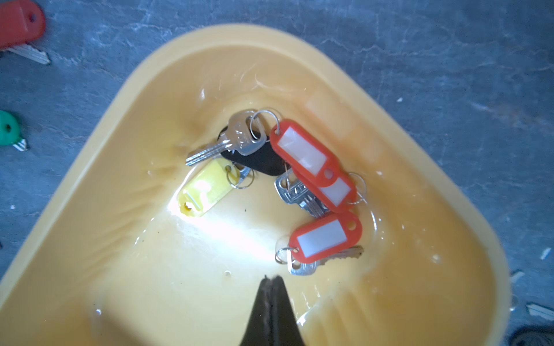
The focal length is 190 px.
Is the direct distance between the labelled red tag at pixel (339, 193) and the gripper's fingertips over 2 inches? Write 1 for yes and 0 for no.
1
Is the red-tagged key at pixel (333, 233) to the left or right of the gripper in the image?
right
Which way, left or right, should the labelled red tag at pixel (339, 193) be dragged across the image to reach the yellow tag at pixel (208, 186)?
left
